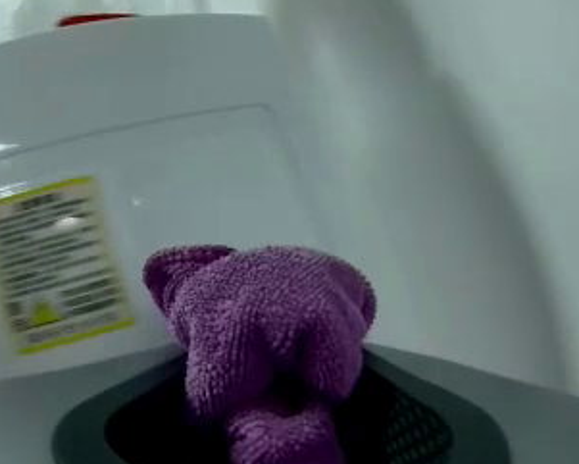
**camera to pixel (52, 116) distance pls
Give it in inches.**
~4.8 in.

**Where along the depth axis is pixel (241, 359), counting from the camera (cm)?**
~6.5 cm.

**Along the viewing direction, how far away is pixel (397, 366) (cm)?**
~7.4 cm.

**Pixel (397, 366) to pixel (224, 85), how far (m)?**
~0.162 m.

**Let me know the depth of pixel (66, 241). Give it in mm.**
~117 mm.

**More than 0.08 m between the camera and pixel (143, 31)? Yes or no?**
Yes.

